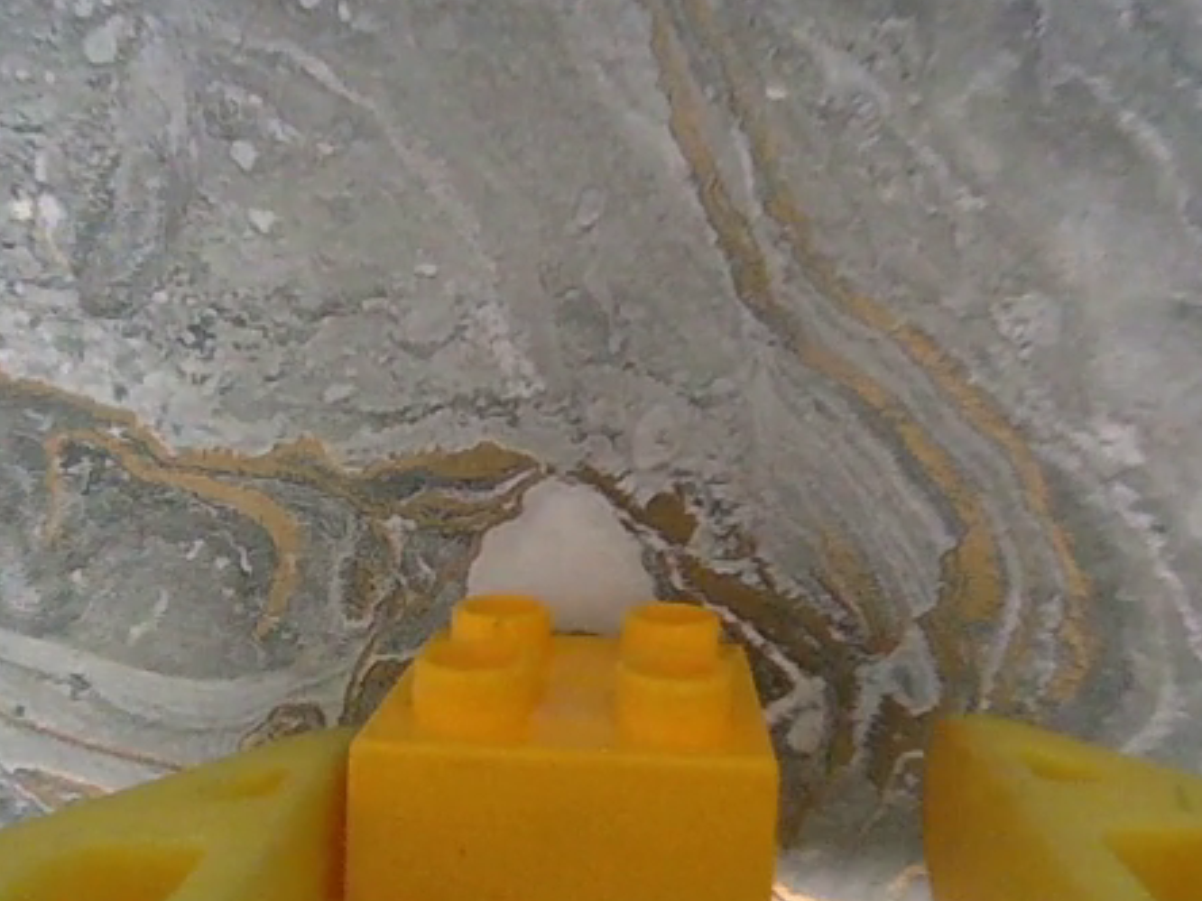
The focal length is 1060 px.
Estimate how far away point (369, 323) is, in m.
0.11
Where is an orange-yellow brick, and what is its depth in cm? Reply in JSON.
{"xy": [567, 794], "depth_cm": 7.2}
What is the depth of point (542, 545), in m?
0.11
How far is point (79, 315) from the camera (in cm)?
10.8
